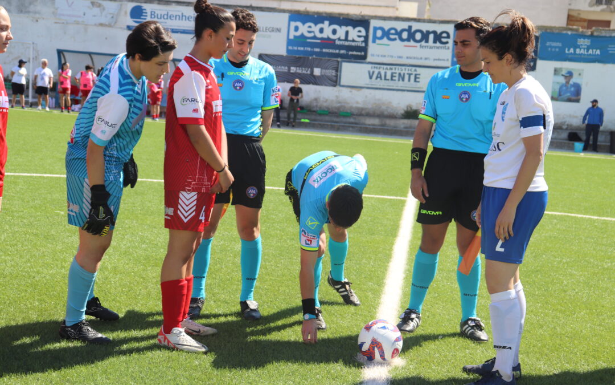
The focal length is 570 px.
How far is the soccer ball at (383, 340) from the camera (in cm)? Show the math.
Edges: (357, 340), (402, 340)
True size ≈ 29.7 cm
Apparent size = 402 - 357 = 45 px
Distance from the camera = focal length × true size / apparent size = 570 × 29.7 / 45 = 376.2 cm
